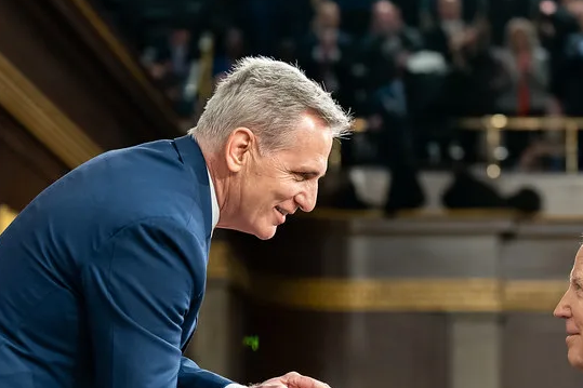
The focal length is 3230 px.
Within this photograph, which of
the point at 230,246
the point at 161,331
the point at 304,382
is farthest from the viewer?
the point at 230,246

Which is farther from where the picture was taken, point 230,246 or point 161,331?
point 230,246

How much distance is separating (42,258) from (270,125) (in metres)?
0.66

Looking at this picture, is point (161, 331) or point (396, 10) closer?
point (161, 331)

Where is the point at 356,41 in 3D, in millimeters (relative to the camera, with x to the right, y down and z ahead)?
(538, -1264, 26768)

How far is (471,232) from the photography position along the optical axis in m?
25.8

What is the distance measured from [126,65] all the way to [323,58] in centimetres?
507

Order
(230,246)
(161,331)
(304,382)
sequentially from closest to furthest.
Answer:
(161,331), (304,382), (230,246)

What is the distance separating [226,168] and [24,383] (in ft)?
2.40

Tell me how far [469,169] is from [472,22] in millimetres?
3815

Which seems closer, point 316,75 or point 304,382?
point 304,382

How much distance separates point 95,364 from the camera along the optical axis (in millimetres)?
5588

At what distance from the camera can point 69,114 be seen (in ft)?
65.3

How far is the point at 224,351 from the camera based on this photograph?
80.5 ft

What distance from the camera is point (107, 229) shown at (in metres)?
5.72

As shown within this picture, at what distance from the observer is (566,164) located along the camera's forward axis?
88.6 ft

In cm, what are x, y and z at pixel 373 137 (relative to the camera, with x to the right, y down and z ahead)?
(66, -45, 2608)

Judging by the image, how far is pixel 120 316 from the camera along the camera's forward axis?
555cm

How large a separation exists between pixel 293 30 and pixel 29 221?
21593mm

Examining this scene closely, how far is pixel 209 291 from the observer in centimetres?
2480

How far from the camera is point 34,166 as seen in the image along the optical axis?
18.8 metres

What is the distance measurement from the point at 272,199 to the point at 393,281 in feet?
64.8

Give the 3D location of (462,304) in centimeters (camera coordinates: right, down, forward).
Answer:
(138, 89, 2597)
